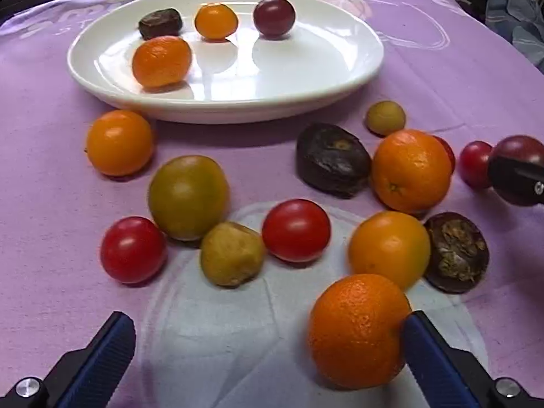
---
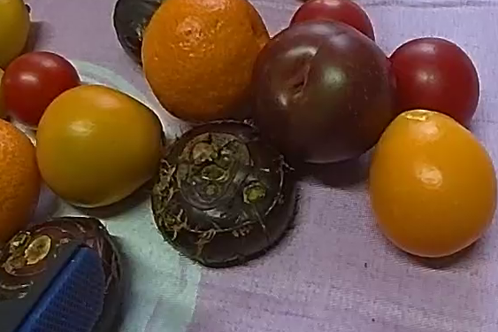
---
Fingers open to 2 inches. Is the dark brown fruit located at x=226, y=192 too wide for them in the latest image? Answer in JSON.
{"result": false}
